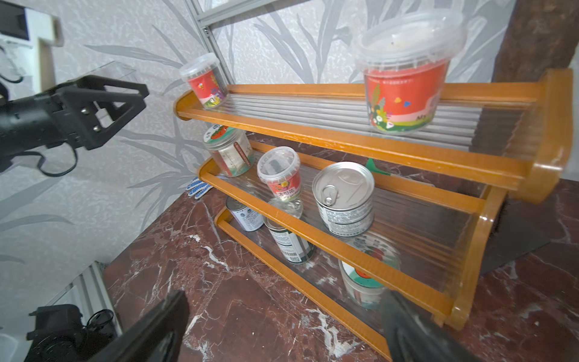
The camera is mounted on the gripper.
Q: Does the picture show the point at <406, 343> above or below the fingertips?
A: below
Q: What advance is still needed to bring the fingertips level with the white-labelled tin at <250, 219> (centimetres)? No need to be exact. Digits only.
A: 33
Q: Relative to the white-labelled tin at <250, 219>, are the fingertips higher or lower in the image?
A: lower
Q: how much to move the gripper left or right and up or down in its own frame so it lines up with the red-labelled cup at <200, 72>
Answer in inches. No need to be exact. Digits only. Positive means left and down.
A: (+5, -4)
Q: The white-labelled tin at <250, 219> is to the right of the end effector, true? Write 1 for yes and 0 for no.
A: 0
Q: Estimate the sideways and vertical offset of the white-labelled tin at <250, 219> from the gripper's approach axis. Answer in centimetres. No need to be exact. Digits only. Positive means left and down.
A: (+8, +20)
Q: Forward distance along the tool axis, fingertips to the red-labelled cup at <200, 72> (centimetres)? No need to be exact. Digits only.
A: 30
